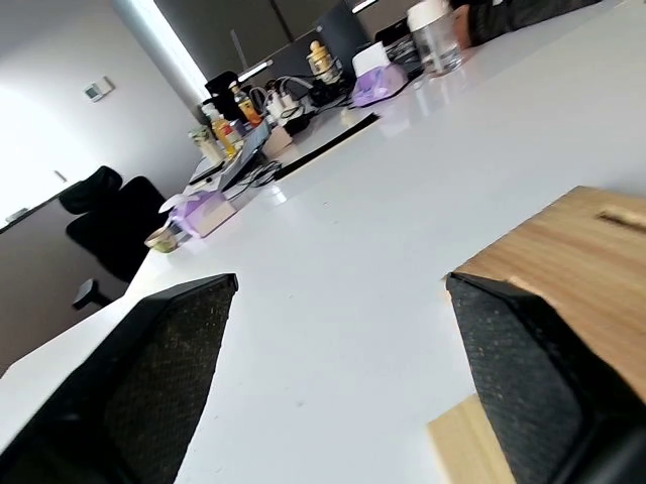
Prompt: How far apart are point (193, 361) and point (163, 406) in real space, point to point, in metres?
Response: 0.013 metres

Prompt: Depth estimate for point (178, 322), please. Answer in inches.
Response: 2.7 inches

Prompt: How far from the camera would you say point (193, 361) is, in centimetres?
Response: 7.3 centimetres

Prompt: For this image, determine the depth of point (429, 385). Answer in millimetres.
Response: 197 millimetres

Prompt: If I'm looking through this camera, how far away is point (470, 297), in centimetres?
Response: 8.2 centimetres

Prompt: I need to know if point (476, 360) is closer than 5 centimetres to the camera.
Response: no

